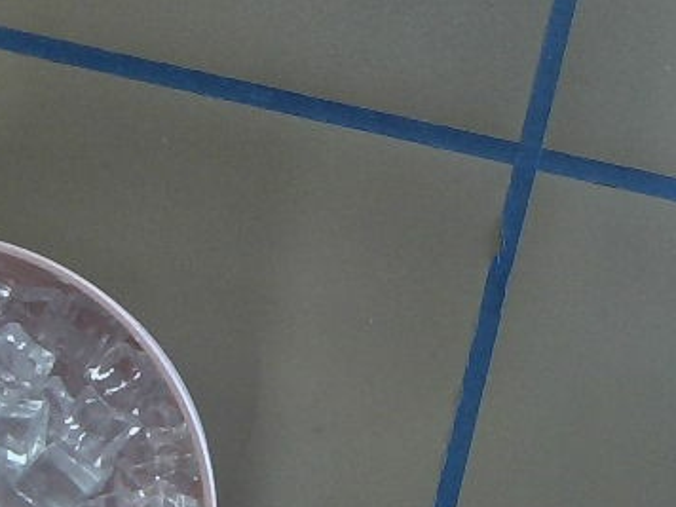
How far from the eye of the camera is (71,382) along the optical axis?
0.339m

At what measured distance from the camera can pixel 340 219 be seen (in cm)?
39.0

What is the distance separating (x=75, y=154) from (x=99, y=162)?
0.038 ft

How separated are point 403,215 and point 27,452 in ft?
0.598

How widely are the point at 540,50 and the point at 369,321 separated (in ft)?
0.464

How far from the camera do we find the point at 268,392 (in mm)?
390

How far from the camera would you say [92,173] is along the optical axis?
1.289 ft

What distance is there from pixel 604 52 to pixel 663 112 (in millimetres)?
37

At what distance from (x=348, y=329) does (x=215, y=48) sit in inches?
5.43

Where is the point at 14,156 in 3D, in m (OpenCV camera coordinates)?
(-0.144, -0.043, 0.394)

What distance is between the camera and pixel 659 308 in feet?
1.265

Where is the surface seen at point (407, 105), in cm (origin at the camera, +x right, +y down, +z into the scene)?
(3.1, -6.5, 38.9)

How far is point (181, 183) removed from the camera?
15.42 inches

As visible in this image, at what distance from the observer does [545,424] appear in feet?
1.270

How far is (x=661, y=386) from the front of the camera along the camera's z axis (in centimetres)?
38.6

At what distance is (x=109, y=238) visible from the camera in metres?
0.393

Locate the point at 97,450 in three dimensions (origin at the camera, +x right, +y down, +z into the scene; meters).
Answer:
(-0.092, 0.076, 0.336)

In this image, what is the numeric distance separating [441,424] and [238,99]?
0.170m
